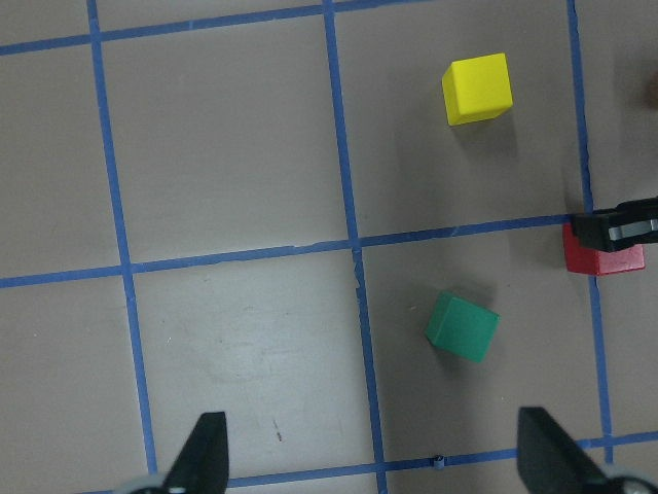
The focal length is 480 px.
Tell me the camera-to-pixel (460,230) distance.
48.9 centimetres
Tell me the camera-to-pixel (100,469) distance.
50.5 centimetres
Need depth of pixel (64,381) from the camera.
50.1 centimetres
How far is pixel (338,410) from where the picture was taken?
50.0 centimetres
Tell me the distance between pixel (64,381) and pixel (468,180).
47.0 centimetres
